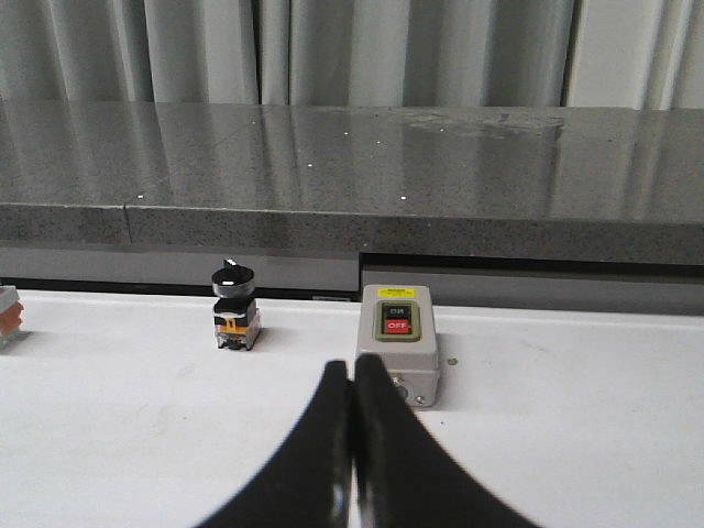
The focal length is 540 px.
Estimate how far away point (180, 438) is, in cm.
36.9
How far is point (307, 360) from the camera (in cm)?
44.9
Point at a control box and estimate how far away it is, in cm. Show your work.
Pixel: (397, 323)
Edge pixels: (358, 345), (437, 345)
Size in pixels = 437 - 358 = 79 px
Real size ≈ 5.6 cm
Distance = focal length × real size / size in pixels = 540 × 5.6 / 79 = 38.3 cm
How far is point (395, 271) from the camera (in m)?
0.523
